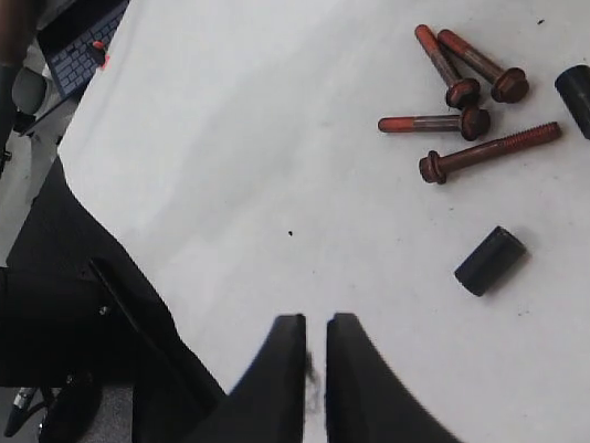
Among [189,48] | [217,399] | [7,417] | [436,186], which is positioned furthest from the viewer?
[7,417]

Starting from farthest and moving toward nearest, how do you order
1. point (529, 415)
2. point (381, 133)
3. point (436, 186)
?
point (381, 133), point (436, 186), point (529, 415)

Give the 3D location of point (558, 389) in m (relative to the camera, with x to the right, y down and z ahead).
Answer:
(0.119, 0.076, 0.249)

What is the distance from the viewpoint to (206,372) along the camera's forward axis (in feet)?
1.36

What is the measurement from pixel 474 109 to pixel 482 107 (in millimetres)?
16

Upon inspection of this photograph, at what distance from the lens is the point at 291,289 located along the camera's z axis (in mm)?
374

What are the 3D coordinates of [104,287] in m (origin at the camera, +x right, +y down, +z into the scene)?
(-0.180, 0.062, 0.528)

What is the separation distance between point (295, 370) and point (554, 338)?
0.21 m

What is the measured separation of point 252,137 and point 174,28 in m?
0.21

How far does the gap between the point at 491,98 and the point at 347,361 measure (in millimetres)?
253

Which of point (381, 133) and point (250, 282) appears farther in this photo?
point (250, 282)

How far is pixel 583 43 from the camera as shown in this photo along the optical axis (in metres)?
0.27

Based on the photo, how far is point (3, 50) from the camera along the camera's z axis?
112.3 cm

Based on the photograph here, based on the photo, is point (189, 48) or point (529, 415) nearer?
point (529, 415)

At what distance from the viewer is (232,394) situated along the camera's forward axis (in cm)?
7.9

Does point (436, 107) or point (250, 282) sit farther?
point (250, 282)

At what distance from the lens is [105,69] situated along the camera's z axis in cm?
66.4

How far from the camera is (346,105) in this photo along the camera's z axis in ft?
1.24

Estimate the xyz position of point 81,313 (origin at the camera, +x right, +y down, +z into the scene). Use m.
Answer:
(-0.189, 0.080, 0.496)

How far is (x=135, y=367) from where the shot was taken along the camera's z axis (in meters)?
0.47

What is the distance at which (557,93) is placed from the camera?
278mm

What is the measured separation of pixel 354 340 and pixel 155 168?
462 millimetres

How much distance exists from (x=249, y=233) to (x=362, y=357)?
32.8 cm
